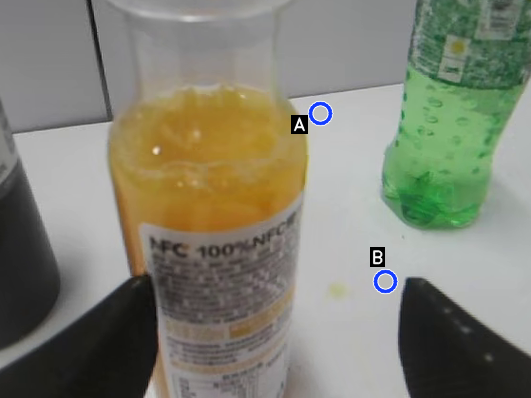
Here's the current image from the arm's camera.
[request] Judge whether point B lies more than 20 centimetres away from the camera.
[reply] Yes.
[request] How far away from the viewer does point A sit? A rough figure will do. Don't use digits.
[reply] Thirty-eight centimetres.
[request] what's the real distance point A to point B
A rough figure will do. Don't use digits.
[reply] Eighteen centimetres.
